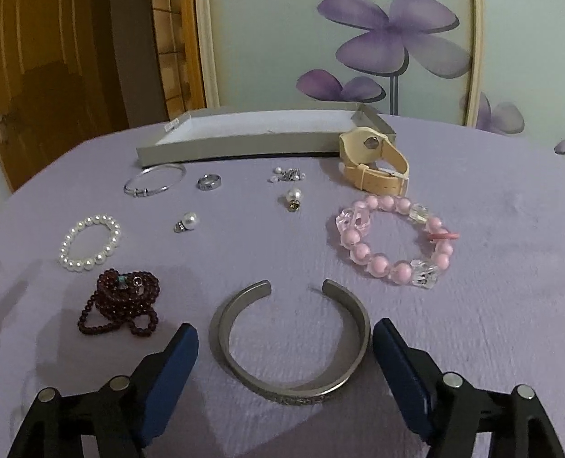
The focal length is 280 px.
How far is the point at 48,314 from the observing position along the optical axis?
0.431 ft

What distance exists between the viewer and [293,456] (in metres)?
0.077

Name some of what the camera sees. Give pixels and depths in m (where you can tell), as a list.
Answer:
- grey metal cuff (291, 343): 0.119 m
- thin silver bangle (154, 179)
- counter (513, 296): 0.125 m
- beige watch (374, 162)
- dark red bead string (120, 302)
- white pearl bracelet (89, 244)

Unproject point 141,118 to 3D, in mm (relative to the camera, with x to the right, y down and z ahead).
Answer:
(-1150, -937, 1976)

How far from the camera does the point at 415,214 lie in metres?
0.190

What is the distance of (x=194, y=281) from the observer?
15.4cm

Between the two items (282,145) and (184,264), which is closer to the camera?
(184,264)

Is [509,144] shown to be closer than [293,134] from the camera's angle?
No

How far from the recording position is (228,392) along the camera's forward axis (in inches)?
3.94

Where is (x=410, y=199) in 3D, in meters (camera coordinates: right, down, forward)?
(0.106, -0.026, 0.216)

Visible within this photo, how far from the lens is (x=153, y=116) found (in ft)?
7.163

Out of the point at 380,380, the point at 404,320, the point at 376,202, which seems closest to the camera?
the point at 380,380

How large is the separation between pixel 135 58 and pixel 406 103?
6.816ft

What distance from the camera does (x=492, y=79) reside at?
637 mm

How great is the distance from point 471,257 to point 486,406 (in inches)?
5.00

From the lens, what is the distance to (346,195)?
0.223 metres

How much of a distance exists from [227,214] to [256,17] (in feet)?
2.421

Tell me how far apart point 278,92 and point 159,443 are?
85.5 cm
